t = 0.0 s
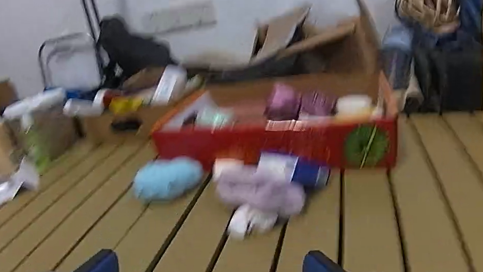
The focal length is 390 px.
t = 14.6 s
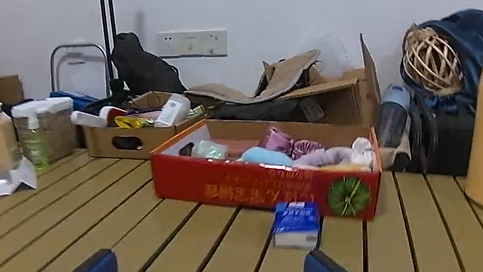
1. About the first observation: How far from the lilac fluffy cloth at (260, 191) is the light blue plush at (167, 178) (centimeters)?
About 13.1 centimetres.
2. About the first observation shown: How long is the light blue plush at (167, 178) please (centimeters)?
About 9.4 centimetres.
